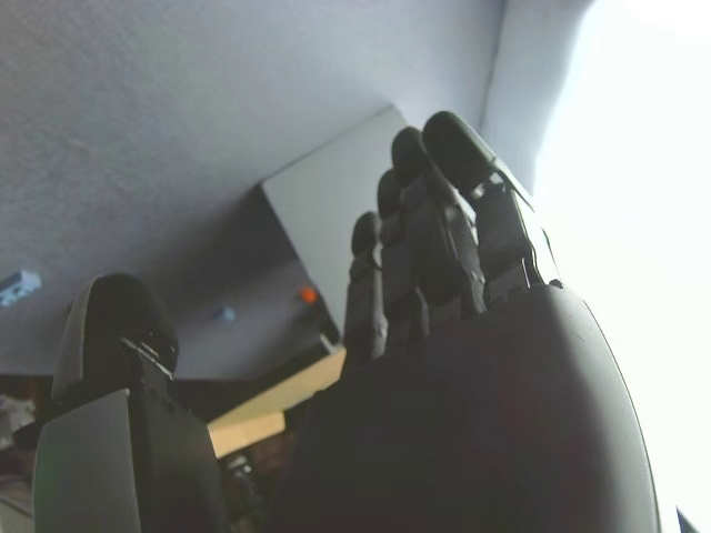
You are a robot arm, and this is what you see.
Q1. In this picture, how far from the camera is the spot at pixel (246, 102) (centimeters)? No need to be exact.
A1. around 25 cm

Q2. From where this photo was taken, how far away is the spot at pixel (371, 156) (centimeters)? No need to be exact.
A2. around 32 cm

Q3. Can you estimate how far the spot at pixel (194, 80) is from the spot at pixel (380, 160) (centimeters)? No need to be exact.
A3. around 15 cm

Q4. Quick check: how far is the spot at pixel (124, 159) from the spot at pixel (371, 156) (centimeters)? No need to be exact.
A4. around 18 cm

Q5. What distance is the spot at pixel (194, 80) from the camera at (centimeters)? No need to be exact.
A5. around 22 cm

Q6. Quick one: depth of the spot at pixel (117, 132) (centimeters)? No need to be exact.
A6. around 23 cm

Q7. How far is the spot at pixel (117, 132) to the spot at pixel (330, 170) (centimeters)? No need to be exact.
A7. around 15 cm

